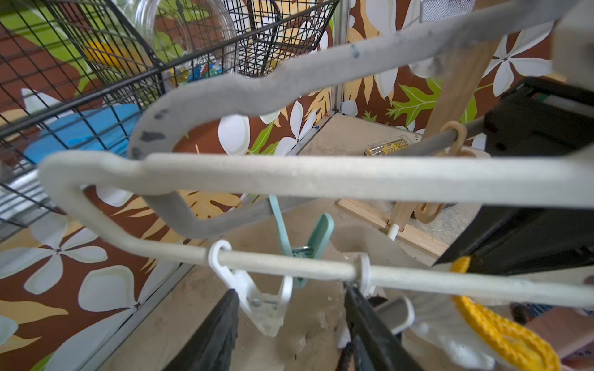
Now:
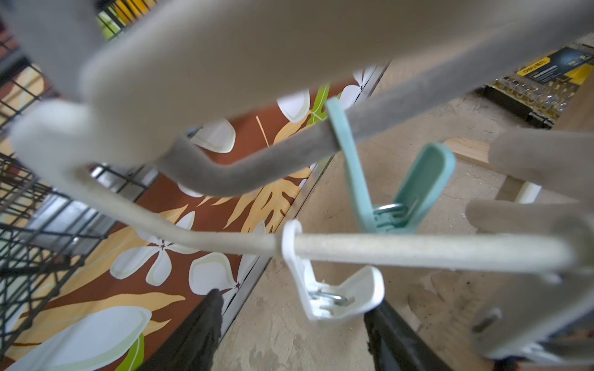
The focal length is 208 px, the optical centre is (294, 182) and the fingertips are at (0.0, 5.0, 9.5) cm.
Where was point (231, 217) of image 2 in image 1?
[148, 232]
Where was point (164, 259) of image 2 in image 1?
[55, 265]
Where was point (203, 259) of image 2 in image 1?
[103, 271]
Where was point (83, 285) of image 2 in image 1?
out of view
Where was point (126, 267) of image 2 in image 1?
[4, 268]
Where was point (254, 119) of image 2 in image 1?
[193, 146]
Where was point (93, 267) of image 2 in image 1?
out of view
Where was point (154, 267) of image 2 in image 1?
[40, 272]
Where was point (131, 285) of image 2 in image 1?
[4, 289]
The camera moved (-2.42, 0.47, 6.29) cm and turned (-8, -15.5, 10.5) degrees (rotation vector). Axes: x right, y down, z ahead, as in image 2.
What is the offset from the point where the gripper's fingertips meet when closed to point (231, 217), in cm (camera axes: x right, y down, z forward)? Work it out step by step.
Match in image 1: (148, 232)
Lens distortion: small
With the camera's turn undone = (148, 232) rotated by (8, 15.5, -10.5) degrees = (229, 215)
Parallax in x = 229 − 231 = -2 px, too small to triangulate
Estimated depth ≈ 32.6 cm
Right of the camera ≈ -9.9 cm
Down from the camera ≈ 5.2 cm
Offset = (right, down, depth) − fingertips = (-9.9, 5.2, 32.6) − (0.0, 5.0, 9.5) = (-9.9, 0.2, 23.1) cm
If I closed now, would that point be between the fingertips? no
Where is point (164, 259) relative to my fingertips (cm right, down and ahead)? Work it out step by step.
Match in image 1: (55, 265)
Lens distortion: small
With the camera's turn undone = (55, 265) rotated by (8, 15.5, -10.5) degrees = (175, 247)
Parallax in y = 247 − 259 = -12 px
Pixels from centre = 247 − 182 = 65 px
Depth = (focal length × move down − pixels from centre × move ahead) ÷ parallax = (208 × 0.47 − 65 × 6.29) ÷ (-12) = (97.76 − 408.85) ÷ (-12) = -311.09 ÷ (-12) = 25.9 cm
Right of the camera ≈ -16.3 cm
Down from the camera ≈ 9.1 cm
Offset = (right, down, depth) − fingertips = (-16.3, 9.1, 25.9) − (0.0, 5.0, 9.5) = (-16.3, 4.1, 16.4) cm
If I closed now, would that point be between the fingertips? no
